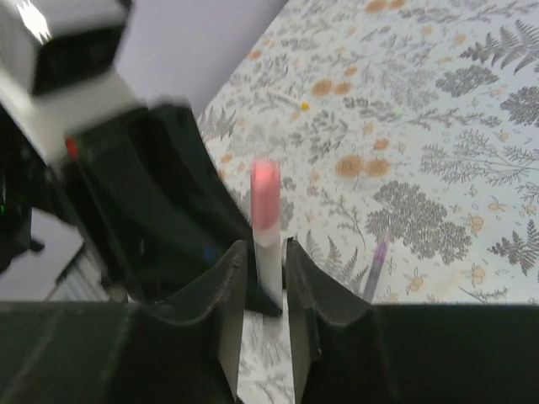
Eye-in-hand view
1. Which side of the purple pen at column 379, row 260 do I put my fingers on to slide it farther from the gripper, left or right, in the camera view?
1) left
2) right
1
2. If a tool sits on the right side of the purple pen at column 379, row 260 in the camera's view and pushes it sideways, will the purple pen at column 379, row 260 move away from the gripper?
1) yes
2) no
2
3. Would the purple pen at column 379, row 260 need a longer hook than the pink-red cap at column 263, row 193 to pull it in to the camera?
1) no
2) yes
2
